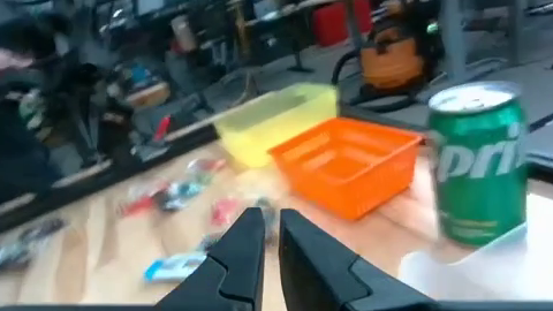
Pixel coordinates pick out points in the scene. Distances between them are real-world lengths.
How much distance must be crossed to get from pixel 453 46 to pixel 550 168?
2.837m

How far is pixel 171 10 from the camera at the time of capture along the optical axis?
410.4cm

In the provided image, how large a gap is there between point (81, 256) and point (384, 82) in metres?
2.986

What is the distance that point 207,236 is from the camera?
1.440ft

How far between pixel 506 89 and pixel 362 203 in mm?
162

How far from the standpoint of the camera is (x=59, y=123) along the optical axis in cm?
45.6

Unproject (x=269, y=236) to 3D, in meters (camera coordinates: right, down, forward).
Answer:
(-0.009, 0.088, 0.408)

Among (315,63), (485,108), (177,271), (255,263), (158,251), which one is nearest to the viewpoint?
(255,263)

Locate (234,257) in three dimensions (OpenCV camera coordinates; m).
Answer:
(-0.008, 0.020, 0.074)

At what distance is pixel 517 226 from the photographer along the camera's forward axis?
302mm

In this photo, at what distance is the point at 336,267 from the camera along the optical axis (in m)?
0.072

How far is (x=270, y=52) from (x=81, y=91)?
4201 millimetres

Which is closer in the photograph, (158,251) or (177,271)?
(177,271)

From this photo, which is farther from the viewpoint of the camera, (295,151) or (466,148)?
(295,151)

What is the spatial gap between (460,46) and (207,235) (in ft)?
9.714

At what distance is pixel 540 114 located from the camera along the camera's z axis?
2188 mm

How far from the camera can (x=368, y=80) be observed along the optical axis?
325.6 centimetres

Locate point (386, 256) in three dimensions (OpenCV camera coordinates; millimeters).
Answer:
(96, 89, 337)

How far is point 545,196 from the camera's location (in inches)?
13.93

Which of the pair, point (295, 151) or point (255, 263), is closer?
point (255, 263)

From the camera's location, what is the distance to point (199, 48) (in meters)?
4.300

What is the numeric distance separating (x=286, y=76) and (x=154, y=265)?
3897mm

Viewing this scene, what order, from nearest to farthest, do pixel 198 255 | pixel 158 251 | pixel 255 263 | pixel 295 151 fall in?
1. pixel 255 263
2. pixel 198 255
3. pixel 158 251
4. pixel 295 151
